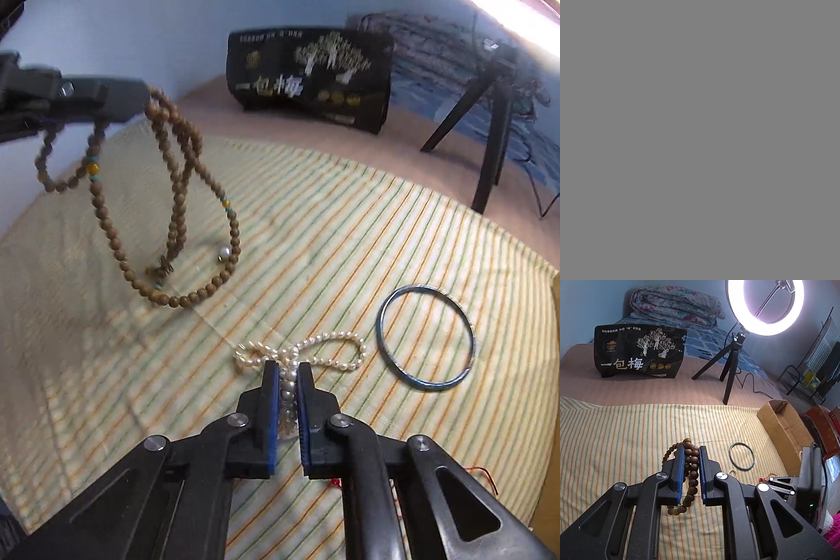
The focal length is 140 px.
> Check if the black snack bag at (640,353) is closer to camera than point (585,433). (Y/N)
N.
> Check if point (728,317) is closer to camera than point (675,496). (Y/N)
N.
> Check if point (784,472) is closer to camera than point (618,350). (Y/N)
N.
